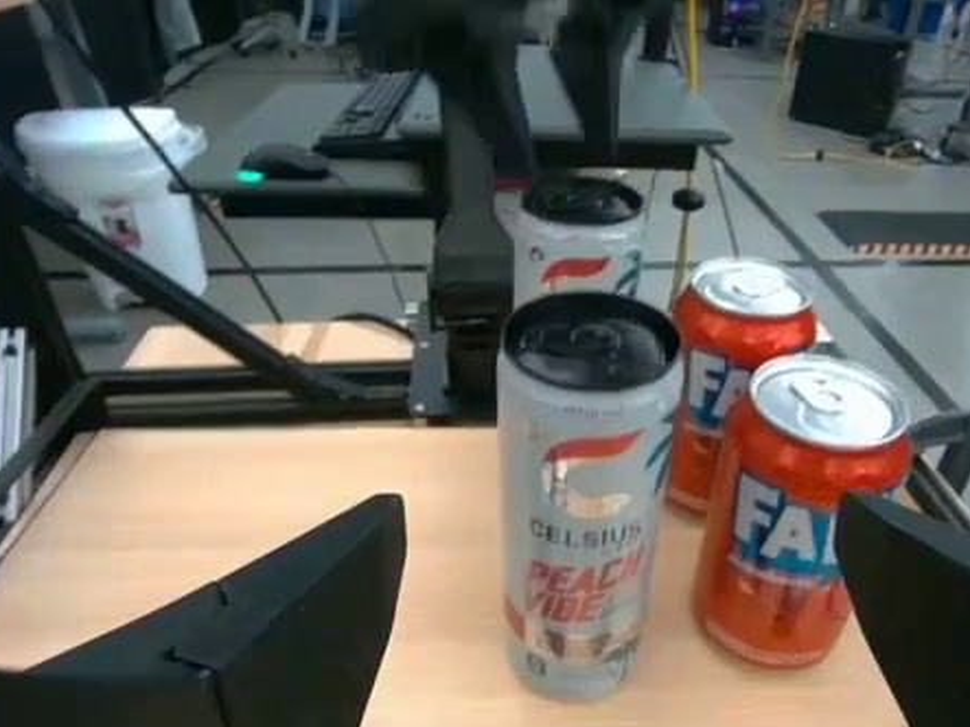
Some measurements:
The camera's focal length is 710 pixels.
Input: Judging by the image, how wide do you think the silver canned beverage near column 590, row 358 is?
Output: 5.4 cm
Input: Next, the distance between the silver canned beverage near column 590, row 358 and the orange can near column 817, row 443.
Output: 8.8 cm
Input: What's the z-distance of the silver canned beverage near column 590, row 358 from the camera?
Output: 21.0 cm
